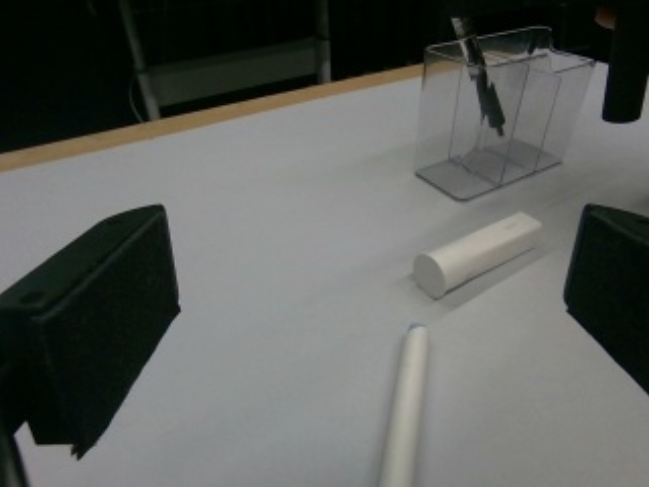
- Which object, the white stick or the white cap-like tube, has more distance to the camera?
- The farther one is the white cap-like tube.
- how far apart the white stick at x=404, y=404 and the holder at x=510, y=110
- roughly 22 cm
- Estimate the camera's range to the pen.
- It's about 29 cm away.
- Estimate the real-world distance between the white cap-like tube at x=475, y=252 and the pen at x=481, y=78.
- It's about 12 cm.
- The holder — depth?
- The depth is 31 cm.
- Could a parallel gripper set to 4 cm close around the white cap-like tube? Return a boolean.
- True
